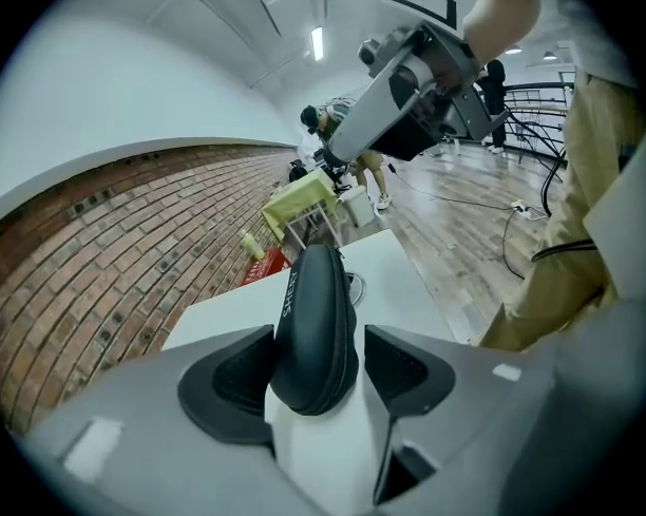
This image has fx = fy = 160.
Where along the depth axis is the surface at (195, 218), counting from the camera?
about 720mm

Which lies at the greater depth: the surface at (395, 337) or the surface at (325, 305)?
the surface at (325, 305)

need distance the surface at (286, 113) to the case at (318, 313)
about 4946mm

The case at (318, 313) or the surface at (348, 251): which one is farther away from the camera?
the surface at (348, 251)

